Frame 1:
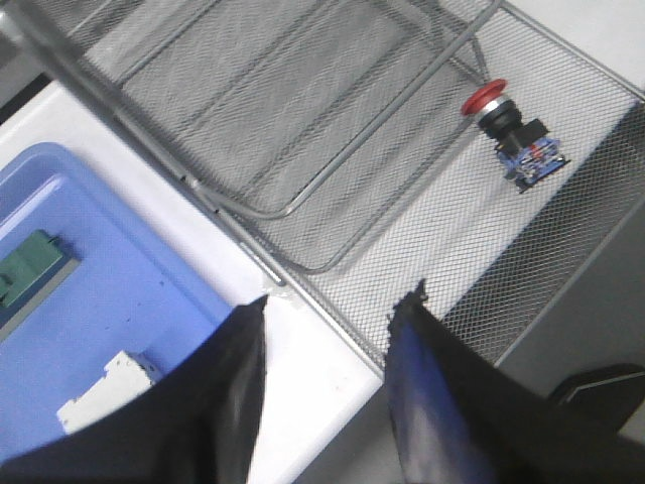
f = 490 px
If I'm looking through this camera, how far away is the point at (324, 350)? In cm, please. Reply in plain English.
43.4 cm from the camera.
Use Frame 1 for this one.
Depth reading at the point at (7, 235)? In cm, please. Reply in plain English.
I'd estimate 49.9 cm.
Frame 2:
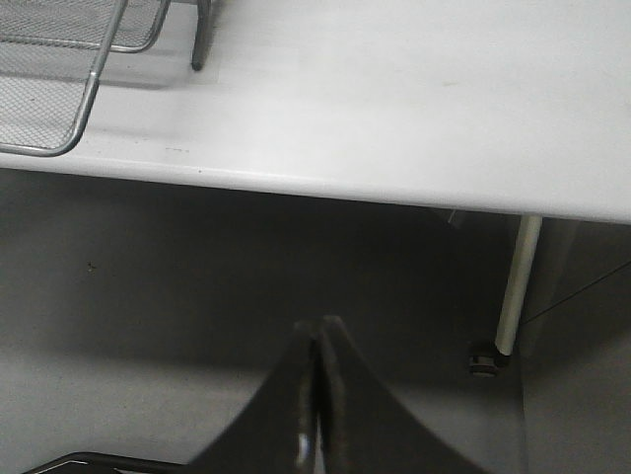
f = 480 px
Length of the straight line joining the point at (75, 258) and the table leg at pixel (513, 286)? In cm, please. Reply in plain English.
approx 97.6 cm
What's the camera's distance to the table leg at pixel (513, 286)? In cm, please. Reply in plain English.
92.3 cm.
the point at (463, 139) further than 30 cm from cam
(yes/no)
yes
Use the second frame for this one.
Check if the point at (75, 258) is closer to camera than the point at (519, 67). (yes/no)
no
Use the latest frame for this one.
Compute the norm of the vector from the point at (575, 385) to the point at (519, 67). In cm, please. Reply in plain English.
Close to 51.3 cm.
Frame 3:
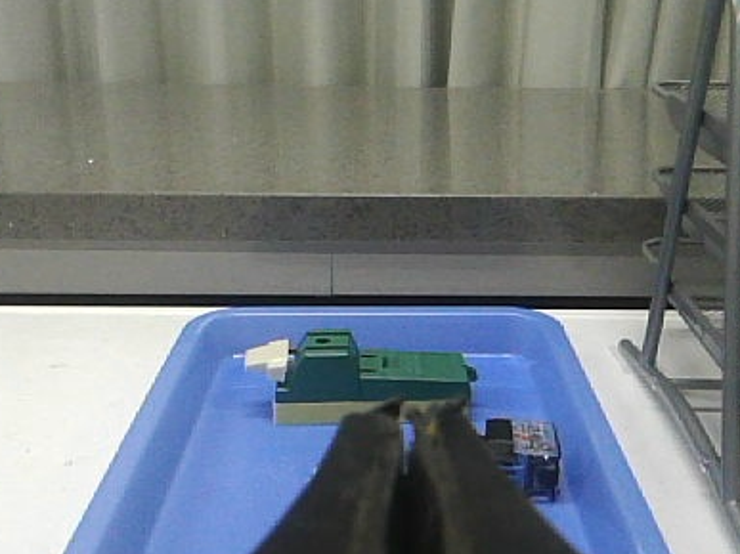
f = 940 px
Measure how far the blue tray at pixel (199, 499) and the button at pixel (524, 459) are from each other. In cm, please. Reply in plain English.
My estimate is 16.9 cm.
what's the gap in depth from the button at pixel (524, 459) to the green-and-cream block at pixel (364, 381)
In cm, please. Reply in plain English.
Just about 8.5 cm.
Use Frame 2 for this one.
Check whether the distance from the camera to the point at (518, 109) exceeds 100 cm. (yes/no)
no
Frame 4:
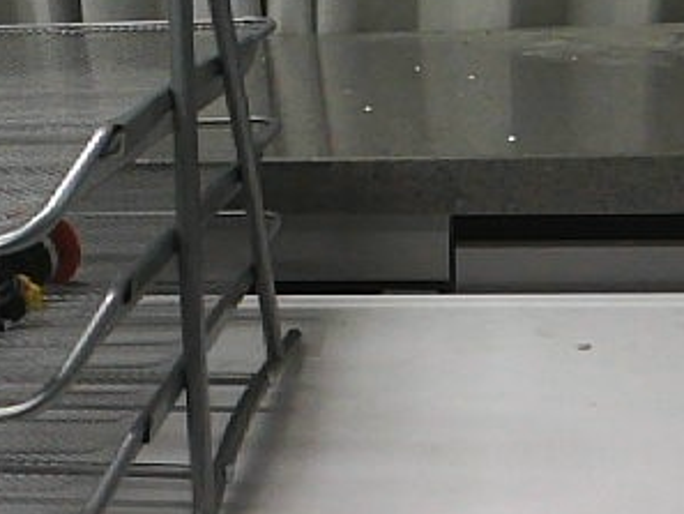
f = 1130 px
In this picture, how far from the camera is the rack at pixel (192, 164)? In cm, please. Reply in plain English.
Looks like 47.0 cm.
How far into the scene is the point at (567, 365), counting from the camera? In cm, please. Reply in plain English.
Close to 64.1 cm.
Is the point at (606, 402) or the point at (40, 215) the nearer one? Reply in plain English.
The point at (40, 215), I think.
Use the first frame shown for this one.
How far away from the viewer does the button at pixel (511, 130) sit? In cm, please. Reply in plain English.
Close to 34.9 cm.
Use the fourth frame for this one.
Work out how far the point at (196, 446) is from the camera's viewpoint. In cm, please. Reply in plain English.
Approximately 48.2 cm.
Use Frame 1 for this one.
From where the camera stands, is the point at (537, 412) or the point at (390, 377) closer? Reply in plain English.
It's the point at (537, 412).
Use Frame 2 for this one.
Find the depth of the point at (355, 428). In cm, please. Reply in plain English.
6.9 cm from the camera.
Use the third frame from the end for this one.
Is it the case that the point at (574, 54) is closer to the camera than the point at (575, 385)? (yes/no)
yes
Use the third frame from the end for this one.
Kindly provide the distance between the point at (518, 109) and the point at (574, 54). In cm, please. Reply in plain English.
Roughly 9.8 cm in a straight line.
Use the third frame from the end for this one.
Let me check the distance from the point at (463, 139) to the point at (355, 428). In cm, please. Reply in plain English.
It comes to 41.2 cm.
